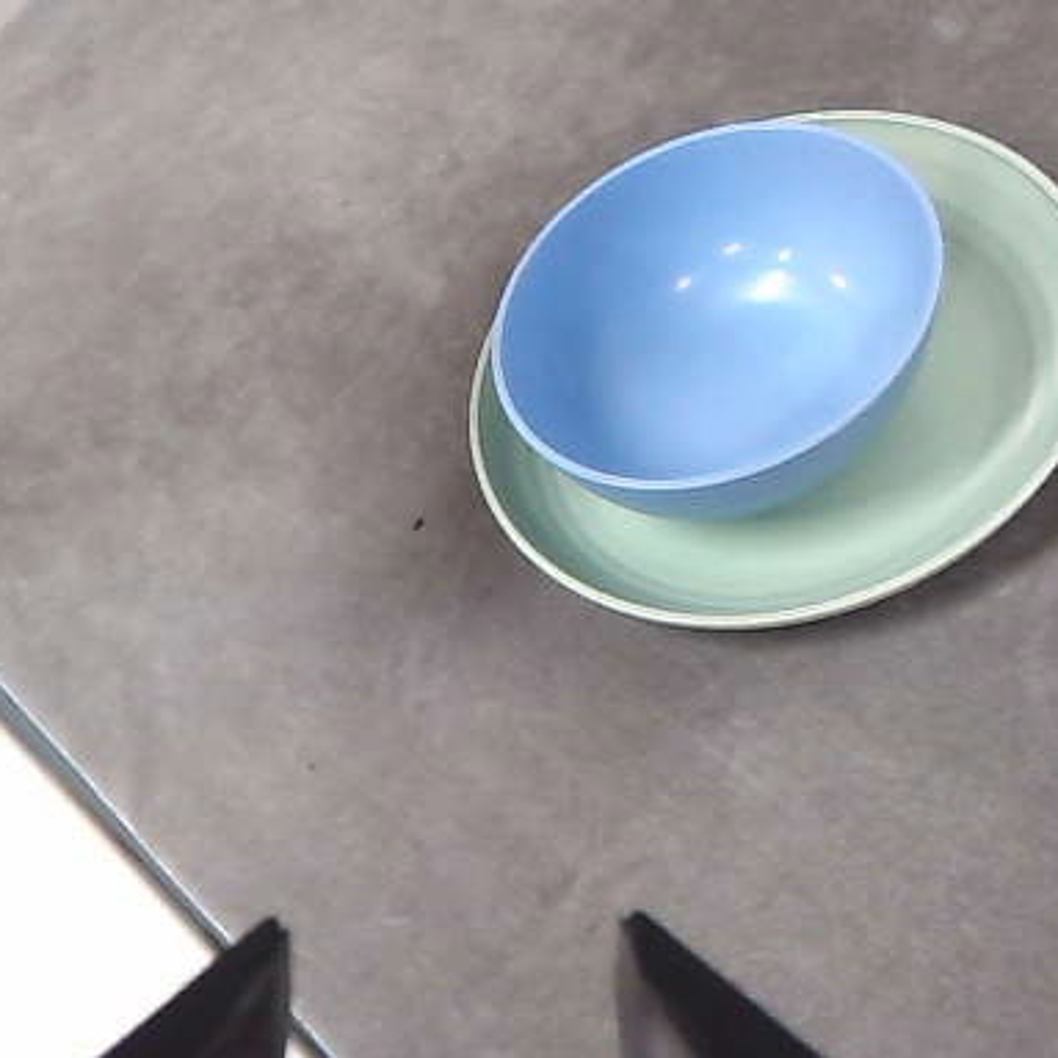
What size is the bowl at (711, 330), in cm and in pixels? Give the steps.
Actual size ≈ 13.4 cm
Edges: (622, 502), (810, 126)
Apparent size = √((810 − 622)² + (502 − 126)²) = 420 px
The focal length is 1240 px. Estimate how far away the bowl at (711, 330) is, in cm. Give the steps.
Depth = focal length × actual size / apparent size = 1240 × 13.4 / 420 = 39.6 cm
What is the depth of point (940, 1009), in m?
0.320
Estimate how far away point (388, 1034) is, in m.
0.375
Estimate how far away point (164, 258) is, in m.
0.581
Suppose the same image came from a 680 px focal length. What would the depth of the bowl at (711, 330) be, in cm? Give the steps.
Depth = focal length × actual size / apparent size = 680 × 13.4 / 420 = 21.7 cm
